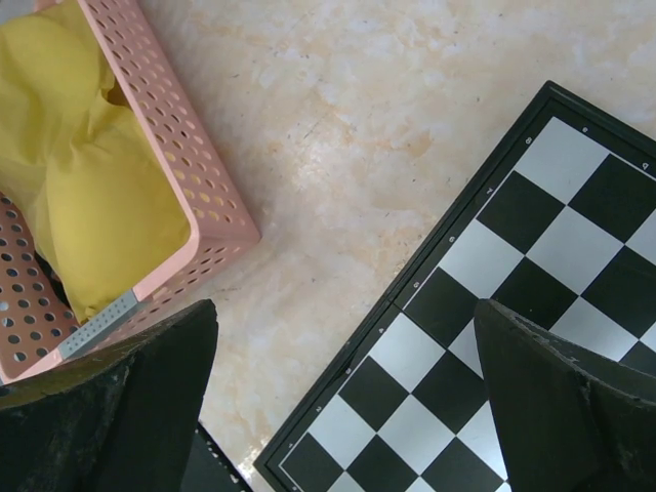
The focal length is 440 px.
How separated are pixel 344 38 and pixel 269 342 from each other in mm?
231

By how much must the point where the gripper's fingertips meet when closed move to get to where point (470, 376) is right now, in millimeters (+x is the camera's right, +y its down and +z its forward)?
(78, 55, 106)

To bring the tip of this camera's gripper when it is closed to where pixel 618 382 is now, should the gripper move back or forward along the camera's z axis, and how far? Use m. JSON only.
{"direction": "back", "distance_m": 0.070}

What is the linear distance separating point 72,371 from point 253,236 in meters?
0.245

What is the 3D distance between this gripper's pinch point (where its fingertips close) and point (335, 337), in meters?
0.173

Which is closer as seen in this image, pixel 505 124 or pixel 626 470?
pixel 626 470

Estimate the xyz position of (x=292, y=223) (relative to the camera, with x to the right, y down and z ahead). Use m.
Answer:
(-0.026, -0.016, 0.334)

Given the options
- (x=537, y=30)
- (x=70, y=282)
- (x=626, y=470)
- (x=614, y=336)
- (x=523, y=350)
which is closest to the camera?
(x=626, y=470)

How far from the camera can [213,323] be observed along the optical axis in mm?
146

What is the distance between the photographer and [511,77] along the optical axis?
26.9 centimetres

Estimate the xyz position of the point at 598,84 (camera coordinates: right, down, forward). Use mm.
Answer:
(159, -95, 249)

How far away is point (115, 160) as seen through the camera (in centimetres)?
34.8

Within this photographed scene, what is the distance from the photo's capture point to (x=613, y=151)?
22.7cm

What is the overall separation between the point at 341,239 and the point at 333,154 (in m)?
0.062

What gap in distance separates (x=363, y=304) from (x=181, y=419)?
199 millimetres

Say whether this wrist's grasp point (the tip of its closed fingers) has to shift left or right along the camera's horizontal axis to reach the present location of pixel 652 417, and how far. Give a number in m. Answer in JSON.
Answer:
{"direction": "right", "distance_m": 0.040}

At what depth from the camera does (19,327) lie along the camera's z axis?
1.176 ft

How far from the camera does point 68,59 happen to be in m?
0.379

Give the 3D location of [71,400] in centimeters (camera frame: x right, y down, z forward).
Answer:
(-4.2, 2.5, 7.4)

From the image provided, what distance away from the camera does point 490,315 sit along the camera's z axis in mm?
131

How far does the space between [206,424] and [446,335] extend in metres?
0.217

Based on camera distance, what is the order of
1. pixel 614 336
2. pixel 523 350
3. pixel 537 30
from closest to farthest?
pixel 523 350 → pixel 614 336 → pixel 537 30

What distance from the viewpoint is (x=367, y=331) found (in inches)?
11.18

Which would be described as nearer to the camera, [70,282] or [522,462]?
[522,462]

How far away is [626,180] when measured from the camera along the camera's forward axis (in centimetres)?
22.4

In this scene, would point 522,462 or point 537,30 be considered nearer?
point 522,462
